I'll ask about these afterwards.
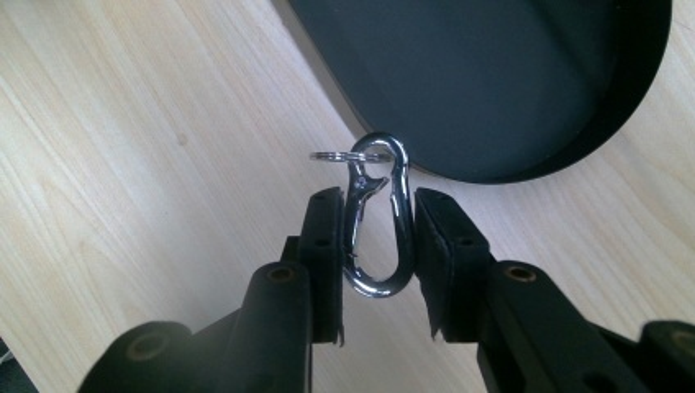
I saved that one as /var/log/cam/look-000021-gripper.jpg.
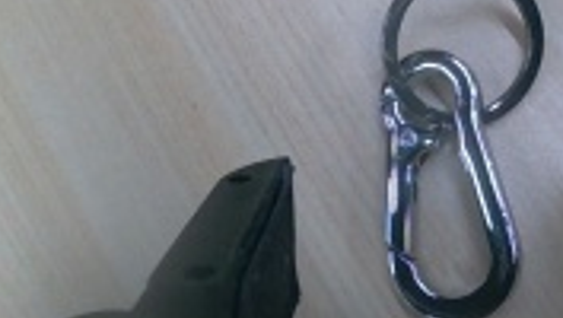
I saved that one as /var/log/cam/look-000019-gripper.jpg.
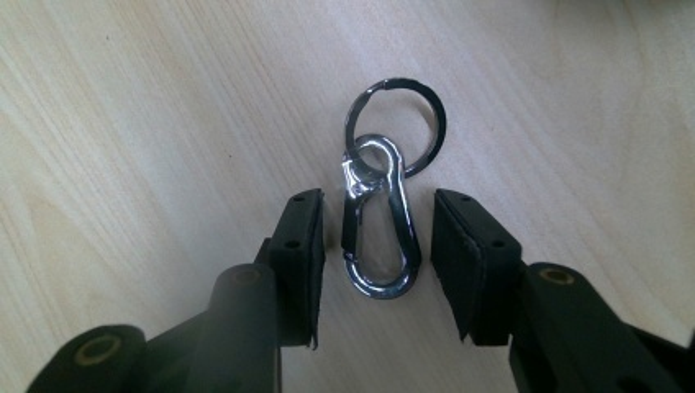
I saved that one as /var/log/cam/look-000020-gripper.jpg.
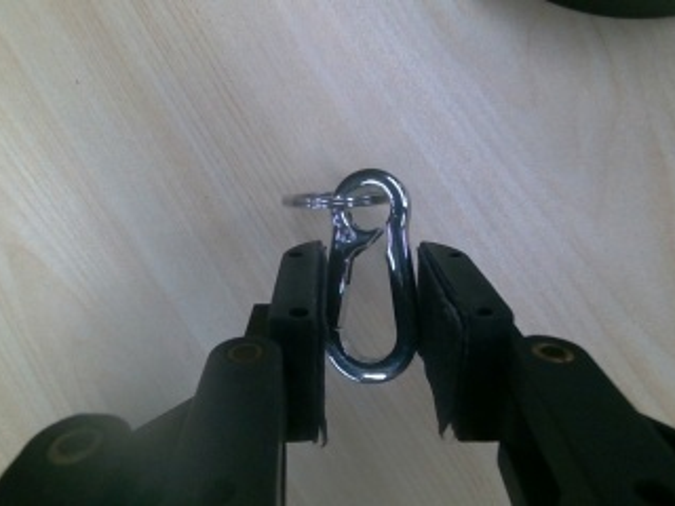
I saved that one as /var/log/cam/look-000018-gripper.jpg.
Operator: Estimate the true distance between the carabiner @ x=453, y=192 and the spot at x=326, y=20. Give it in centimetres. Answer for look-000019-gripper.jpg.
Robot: ~4.1 cm
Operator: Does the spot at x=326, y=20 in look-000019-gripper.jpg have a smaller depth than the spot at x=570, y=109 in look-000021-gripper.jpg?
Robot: yes
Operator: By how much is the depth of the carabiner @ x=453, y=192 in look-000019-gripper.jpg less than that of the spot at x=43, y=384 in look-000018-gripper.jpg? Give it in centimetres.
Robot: 2.9 cm
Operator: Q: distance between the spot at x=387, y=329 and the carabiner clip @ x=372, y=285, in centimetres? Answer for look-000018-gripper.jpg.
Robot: ~1.6 cm
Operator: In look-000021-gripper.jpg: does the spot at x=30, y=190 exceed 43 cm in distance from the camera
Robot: no
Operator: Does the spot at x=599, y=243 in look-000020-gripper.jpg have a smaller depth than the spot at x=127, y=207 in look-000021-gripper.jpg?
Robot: yes
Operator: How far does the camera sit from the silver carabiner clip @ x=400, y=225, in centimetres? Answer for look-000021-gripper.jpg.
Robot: ~10.5 cm
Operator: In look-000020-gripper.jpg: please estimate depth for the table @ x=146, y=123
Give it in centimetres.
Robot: ~11.3 cm
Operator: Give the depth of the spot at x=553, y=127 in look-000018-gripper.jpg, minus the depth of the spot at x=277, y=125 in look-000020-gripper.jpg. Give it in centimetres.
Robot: 2.5 cm
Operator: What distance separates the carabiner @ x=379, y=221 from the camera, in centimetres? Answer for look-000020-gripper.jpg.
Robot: ~10.5 cm
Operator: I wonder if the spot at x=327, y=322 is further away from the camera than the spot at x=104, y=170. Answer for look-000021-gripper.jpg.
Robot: no
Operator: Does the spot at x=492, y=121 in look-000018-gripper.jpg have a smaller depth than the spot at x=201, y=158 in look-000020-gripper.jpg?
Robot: no
